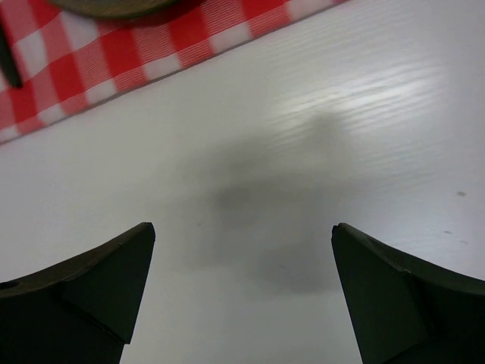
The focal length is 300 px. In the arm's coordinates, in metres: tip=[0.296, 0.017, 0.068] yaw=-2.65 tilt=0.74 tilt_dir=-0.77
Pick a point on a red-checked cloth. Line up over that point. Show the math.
Red-checked cloth: pixel (76, 61)
Where the gripper would land: (273, 195)
Gap right in the image ≈ -0.161 m
Gap up in the image ≈ 0.108 m
Image right, in the arm's axes = (cos(yaw), sin(yaw)) = (cos(-2.65), sin(-2.65)) = (-0.882, -0.472)
Image up, in the arm's axes = (-sin(yaw), cos(yaw)) = (0.472, -0.882)
Move = gap right · image right + gap up · image up = -0.161 · (-0.882, -0.472) + 0.108 · (0.472, -0.882) = (0.193, -0.019) m
Goal = tip + move = (0.296, 0.017) + (0.193, -0.019) = (0.489, -0.002) m
Length of the move = √(0.193² + (-0.019)²) = 0.194 m
Lined up to begin with (within 0.02 m)? 0.194 ≥ 0.02, so no
